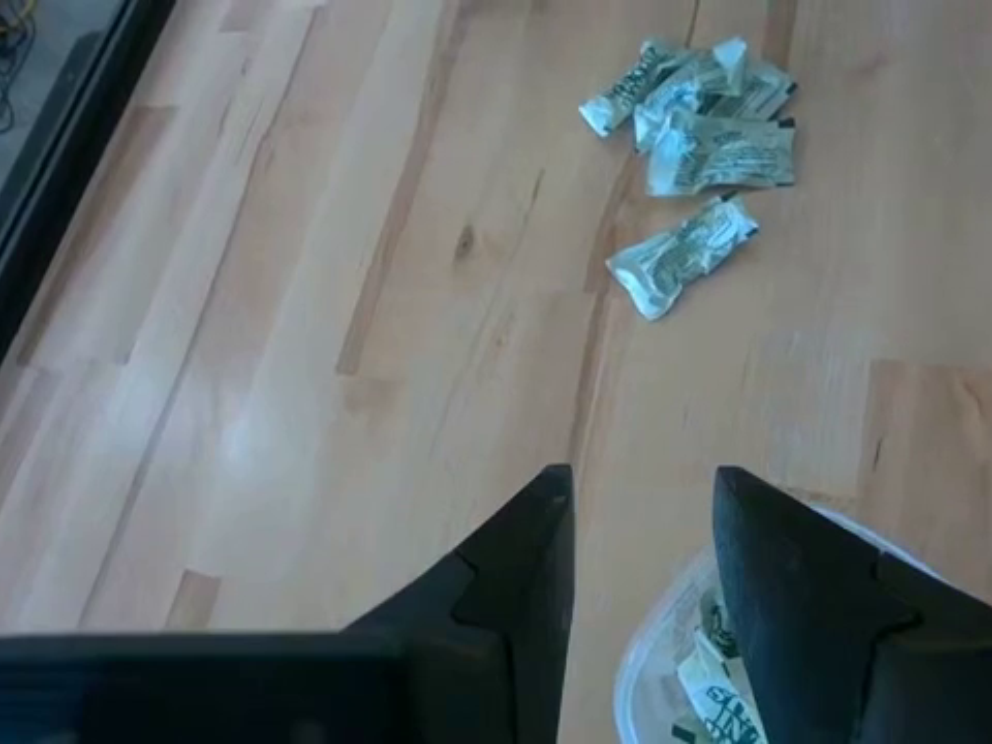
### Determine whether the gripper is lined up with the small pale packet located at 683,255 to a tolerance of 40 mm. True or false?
true

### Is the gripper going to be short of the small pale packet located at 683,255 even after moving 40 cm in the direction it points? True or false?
false

